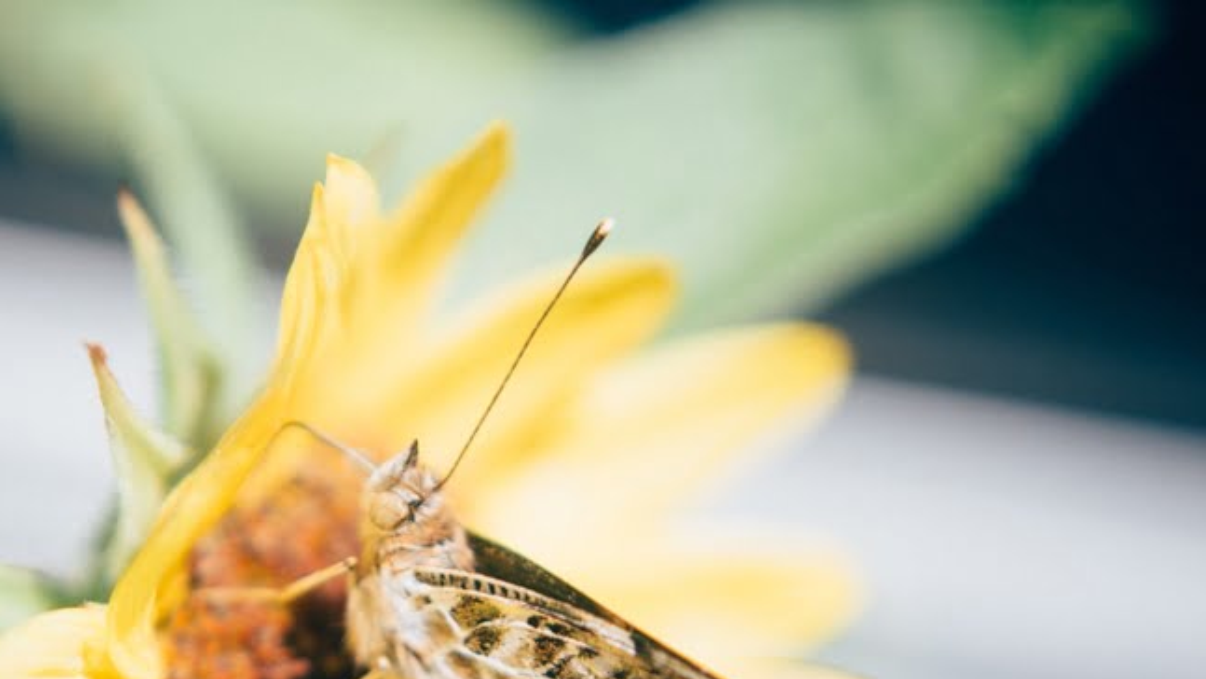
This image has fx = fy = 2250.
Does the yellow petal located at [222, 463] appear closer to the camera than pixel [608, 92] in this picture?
Yes
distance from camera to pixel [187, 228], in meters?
0.135
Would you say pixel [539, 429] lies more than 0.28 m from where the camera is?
No
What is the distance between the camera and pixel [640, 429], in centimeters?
15.6
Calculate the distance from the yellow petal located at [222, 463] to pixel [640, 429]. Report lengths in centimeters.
4.4
